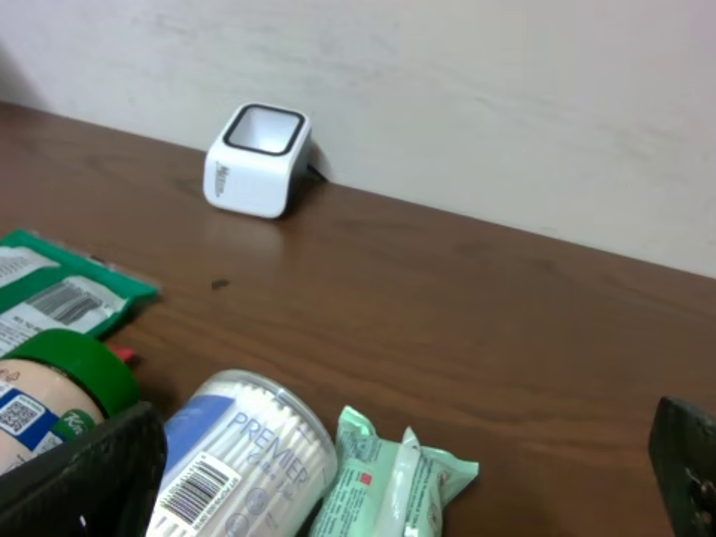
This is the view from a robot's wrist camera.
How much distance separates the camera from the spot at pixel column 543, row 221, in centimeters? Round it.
It's roughly 59 centimeters from the lens.
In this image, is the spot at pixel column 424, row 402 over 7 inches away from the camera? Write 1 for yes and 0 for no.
1
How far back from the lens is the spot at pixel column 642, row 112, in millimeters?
About 506 millimeters from the camera.
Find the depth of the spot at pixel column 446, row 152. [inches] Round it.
I'd estimate 23 inches.
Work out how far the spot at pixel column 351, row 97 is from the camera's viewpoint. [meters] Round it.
That's 0.58 meters.
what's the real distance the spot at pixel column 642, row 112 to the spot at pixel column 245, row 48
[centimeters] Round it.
46 centimeters
